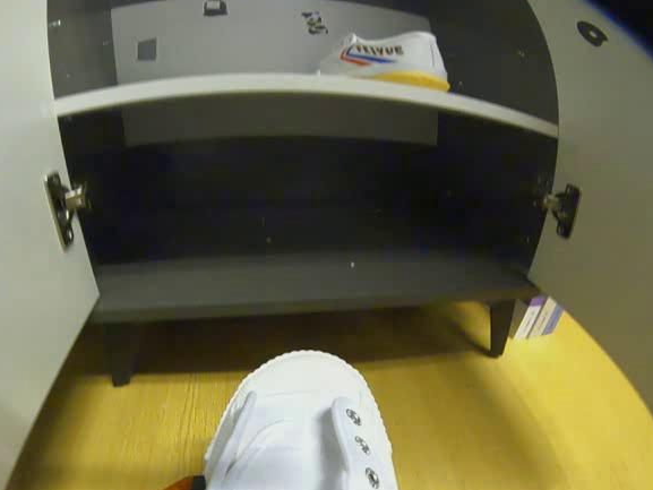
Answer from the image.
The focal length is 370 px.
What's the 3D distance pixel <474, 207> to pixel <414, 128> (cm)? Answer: 20.4
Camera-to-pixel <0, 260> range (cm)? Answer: 13.3
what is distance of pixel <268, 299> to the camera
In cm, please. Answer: 29.0
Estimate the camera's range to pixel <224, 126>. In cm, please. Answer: 50.8
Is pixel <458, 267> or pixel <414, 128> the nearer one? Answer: pixel <458, 267>
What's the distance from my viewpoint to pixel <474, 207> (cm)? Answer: 46.9
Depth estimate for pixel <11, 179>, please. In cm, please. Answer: 14.7
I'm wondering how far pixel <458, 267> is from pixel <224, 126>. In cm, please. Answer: 38.9
